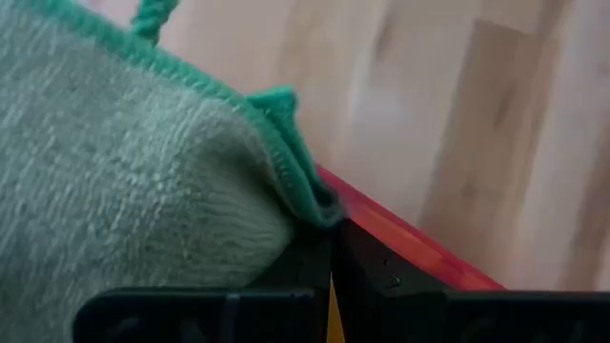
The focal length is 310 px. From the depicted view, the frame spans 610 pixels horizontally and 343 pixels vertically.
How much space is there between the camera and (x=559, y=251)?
0.150 m

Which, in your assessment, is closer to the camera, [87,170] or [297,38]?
[87,170]

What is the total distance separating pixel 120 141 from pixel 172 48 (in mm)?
105

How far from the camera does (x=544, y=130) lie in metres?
0.153

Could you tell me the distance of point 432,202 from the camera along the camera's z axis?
152 mm

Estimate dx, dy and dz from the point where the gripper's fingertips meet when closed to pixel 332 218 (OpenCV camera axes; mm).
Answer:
(-3, -6, -16)

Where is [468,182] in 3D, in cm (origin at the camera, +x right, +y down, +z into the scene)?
(8.0, 0.4, 15.2)

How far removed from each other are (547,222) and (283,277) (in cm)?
15.3

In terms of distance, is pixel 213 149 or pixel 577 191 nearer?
pixel 213 149

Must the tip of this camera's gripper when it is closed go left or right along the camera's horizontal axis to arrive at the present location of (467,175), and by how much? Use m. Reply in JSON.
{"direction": "right", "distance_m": 0.069}

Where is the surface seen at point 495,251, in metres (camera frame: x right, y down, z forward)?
(0.092, 0.037, 0.150)

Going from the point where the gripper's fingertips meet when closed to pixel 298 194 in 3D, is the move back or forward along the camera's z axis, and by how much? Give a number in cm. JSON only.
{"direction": "back", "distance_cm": 1.9}

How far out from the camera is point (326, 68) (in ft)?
0.508

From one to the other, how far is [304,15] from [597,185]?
169mm

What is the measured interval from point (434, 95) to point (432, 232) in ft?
0.222

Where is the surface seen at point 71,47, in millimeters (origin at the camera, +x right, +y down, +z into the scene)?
(-54, -29, 70)

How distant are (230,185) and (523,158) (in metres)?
0.147

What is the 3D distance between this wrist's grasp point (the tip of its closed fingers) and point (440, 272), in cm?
6.6

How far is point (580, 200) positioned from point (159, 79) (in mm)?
192

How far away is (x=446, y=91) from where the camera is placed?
0.506ft

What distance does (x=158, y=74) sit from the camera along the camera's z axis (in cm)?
7.8

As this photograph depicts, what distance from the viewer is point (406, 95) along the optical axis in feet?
0.506

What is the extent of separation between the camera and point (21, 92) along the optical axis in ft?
0.213

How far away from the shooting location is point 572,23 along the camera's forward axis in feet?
0.511

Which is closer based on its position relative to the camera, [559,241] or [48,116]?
[48,116]
